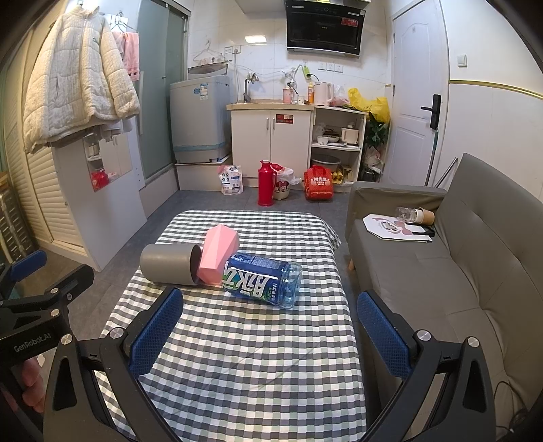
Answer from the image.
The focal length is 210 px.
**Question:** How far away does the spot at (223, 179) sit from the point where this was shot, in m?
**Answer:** 1.80 m.

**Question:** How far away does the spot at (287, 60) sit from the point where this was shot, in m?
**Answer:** 1.61 m.

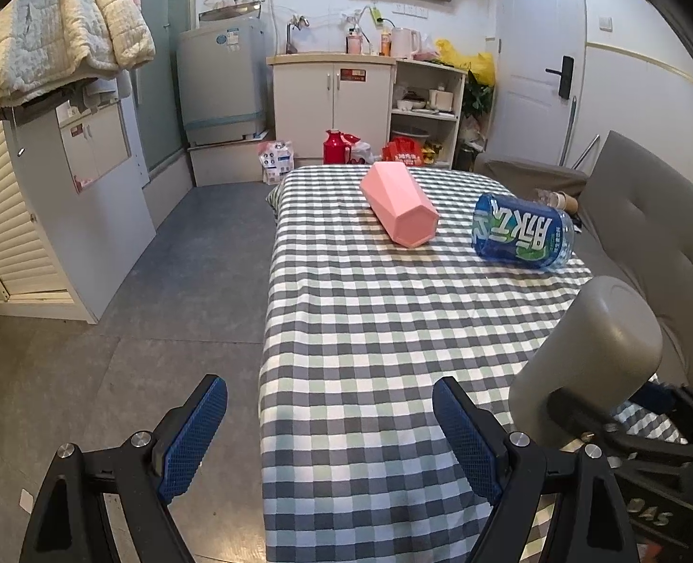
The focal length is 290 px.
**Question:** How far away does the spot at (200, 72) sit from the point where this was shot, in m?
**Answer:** 1.23 m.

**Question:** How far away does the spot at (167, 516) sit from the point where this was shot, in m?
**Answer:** 0.04 m.

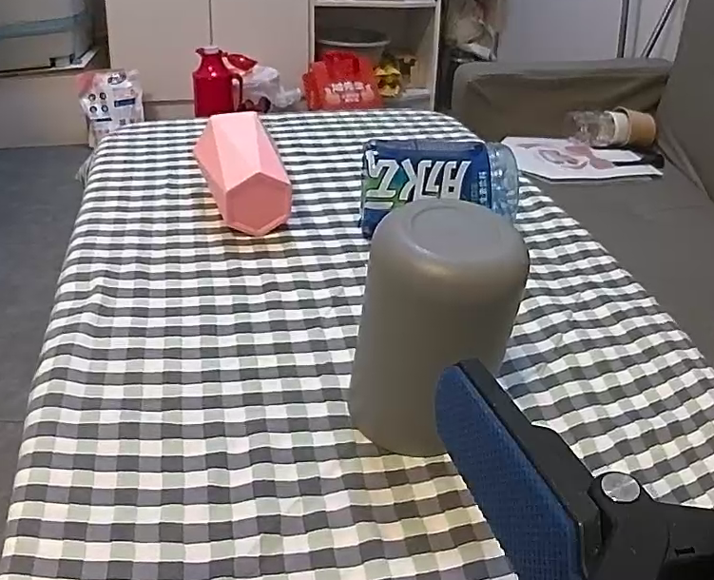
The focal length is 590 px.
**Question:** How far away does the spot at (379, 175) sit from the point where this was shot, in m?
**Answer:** 0.39 m.

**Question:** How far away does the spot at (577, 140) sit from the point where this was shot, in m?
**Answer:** 1.20 m.

